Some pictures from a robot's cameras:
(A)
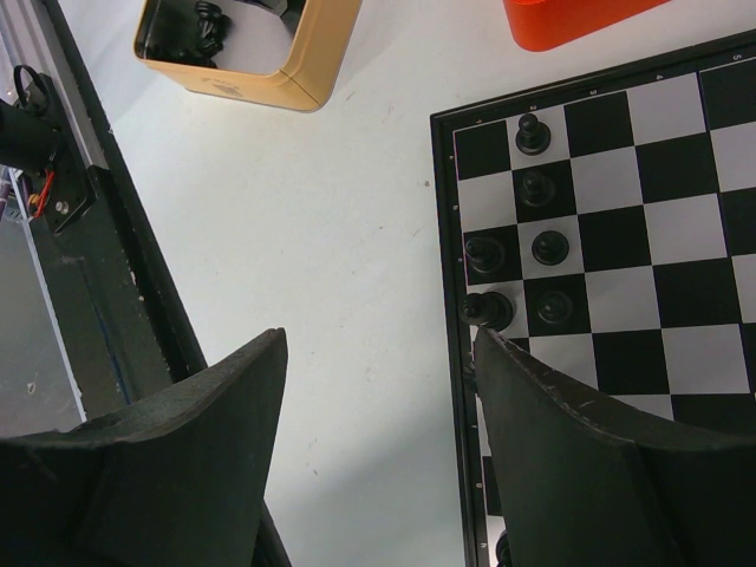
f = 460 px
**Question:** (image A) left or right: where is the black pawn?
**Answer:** right

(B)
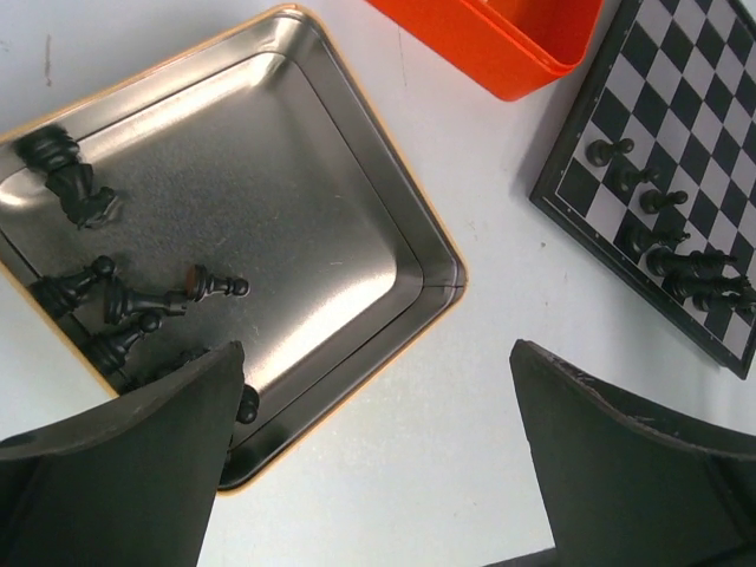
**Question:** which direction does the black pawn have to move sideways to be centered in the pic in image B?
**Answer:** right

